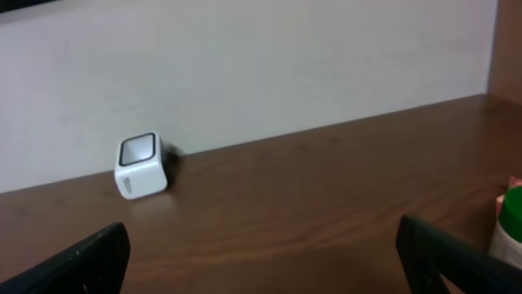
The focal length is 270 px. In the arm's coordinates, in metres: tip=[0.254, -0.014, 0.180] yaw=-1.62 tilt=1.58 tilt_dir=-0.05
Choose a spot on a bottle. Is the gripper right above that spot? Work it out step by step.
Bottle: at (509, 224)
Where the gripper would land: below the image
Gap right in the image ≈ 0.191 m
Gap up in the image ≈ 0.106 m
Image right, in the arm's axes = (cos(yaw), sin(yaw)) = (cos(-1.62), sin(-1.62)) = (-0.049, -0.999)
Image up, in the arm's axes = (-sin(yaw), cos(yaw)) = (0.999, -0.049)
Move = gap right × image right + gap up × image up = 0.191 × (-0.049, -0.999) + 0.106 × (0.999, -0.049) = (0.097, -0.196) m
Target = tip + move = (0.254, -0.014) + (0.097, -0.196) = (0.351, -0.210) m
Length of the move = √(0.097² + (-0.196)²) = 0.219 m
Lined up (within 0.02 m)? 0.219 ≥ 0.02, so no
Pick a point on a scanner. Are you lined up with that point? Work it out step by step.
Scanner: at (142, 166)
Where the gripper would land: below the image
Gap right in the image ≈ -0.246 m
Gap up in the image ≈ 0.356 m
Image right, in the arm's axes = (cos(yaw), sin(yaw)) = (cos(-1.62), sin(-1.62)) = (-0.049, -0.999)
Image up, in the arm's axes = (-sin(yaw), cos(yaw)) = (0.999, -0.049)
Move = gap right × image right + gap up × image up = -0.246 × (-0.049, -0.999) + 0.356 × (0.999, -0.049) = (0.368, 0.228) m
Target = tip + move = (0.254, -0.014) + (0.368, 0.228) = (0.622, 0.214) m
Length of the move = √(0.368² + 0.228²) = 0.433 m
Lined up (within 0.02 m)? 0.433 ≥ 0.02, so no
